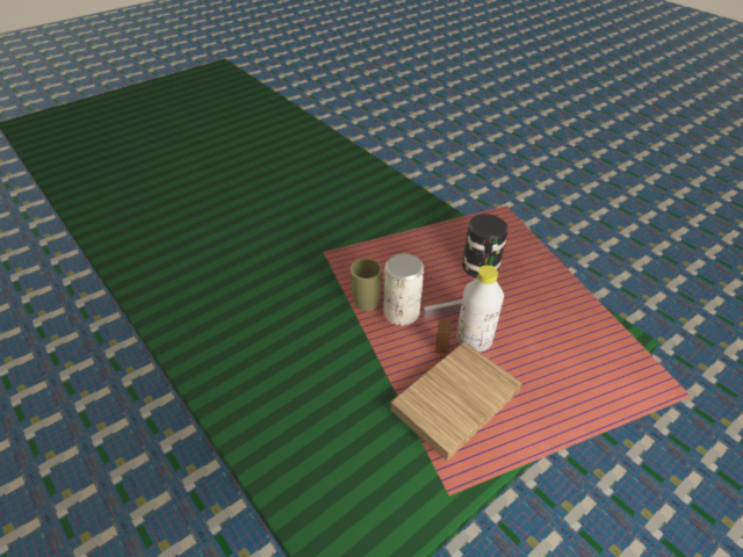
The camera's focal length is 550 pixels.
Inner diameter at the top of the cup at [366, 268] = 49 mm
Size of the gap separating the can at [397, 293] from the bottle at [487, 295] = 74 mm
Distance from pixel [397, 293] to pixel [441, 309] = 112 mm
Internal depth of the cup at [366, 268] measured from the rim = 82 mm
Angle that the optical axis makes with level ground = 44 degrees
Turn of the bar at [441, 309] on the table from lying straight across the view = 16 degrees
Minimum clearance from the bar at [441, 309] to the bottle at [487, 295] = 33 mm
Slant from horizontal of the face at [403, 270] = 2 degrees
